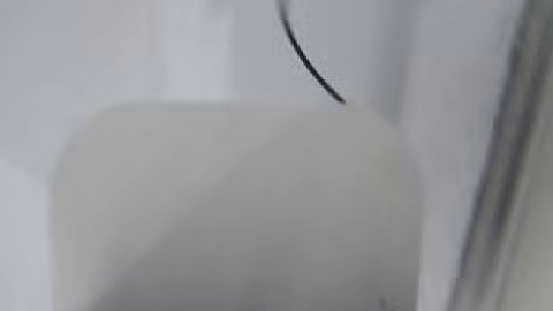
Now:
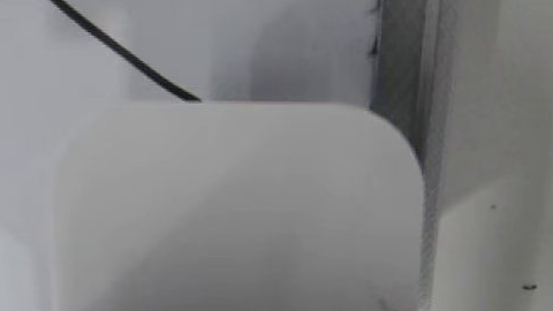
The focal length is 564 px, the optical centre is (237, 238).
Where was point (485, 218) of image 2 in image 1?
[535, 216]
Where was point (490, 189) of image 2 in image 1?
[540, 199]
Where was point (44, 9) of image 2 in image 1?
[299, 69]
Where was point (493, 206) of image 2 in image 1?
[540, 210]
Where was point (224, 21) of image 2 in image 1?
[409, 87]
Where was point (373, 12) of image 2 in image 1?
[496, 91]
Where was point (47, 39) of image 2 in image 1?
[297, 87]
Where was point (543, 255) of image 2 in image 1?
out of view
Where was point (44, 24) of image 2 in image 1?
[297, 78]
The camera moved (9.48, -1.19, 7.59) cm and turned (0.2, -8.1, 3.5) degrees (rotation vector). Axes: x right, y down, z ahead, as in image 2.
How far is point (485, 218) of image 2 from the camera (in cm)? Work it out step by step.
Match in image 1: (535, 216)
Lens distortion: small
With the camera's turn undone = (535, 216) rotated by (-0.2, 8.1, -3.5) degrees = (644, 194)
Disparity in x = 644 − 485 = 159 px
Pixels from centre = 644 − 237 = 407 px
Depth = (focal length × move right − pixels from centre × move ahead) ÷ disparity = (564 × 9.48 − 407 × 7.59) ÷ 159 = (5346.72 − 3089.13) ÷ 159 = 2257.59 ÷ 159 = 14.2 cm
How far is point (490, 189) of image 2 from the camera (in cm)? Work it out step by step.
Match in image 1: (540, 199)
Lens distortion: small
With the camera's turn undone = (540, 199) rotated by (-0.2, 8.1, -3.5) degrees = (649, 175)
Disparity in x = 649 − 490 = 159 px
Pixels from centre = 649 − 237 = 412 px
Depth = (focal length × move right − pixels from centre × move ahead) ÷ disparity = (564 × 9.48 − 412 × 7.59) ÷ 159 = (5346.72 − 3127.08) ÷ 159 = 2219.64 ÷ 159 = 14.0 cm
